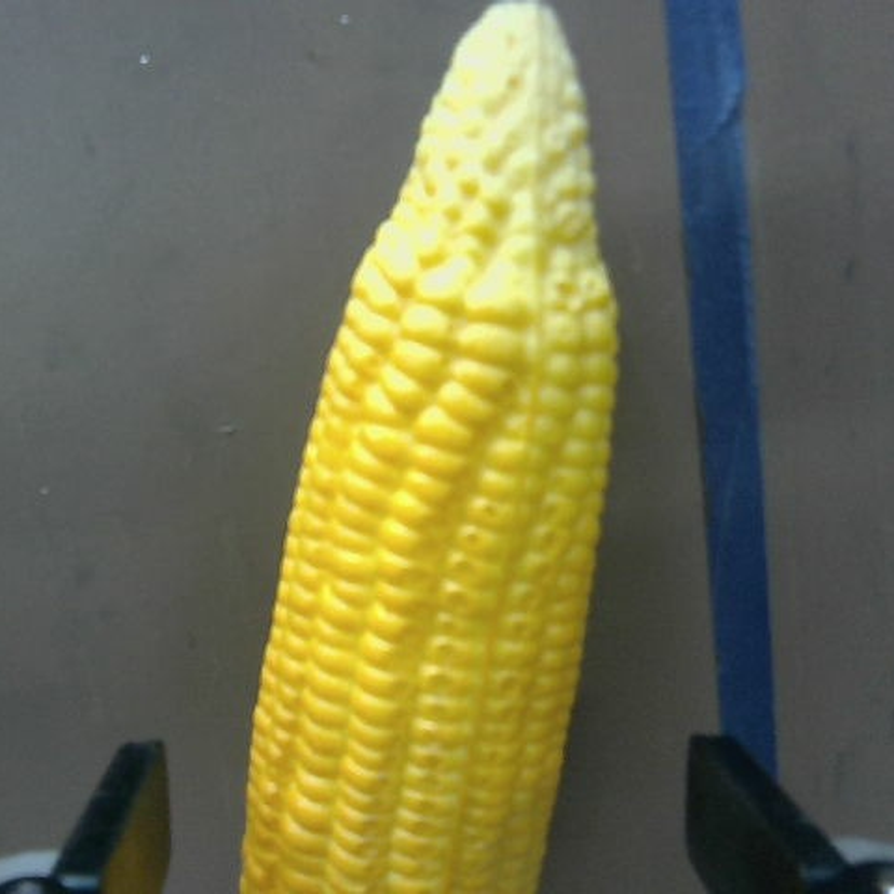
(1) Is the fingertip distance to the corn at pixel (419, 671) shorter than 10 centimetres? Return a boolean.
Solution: true
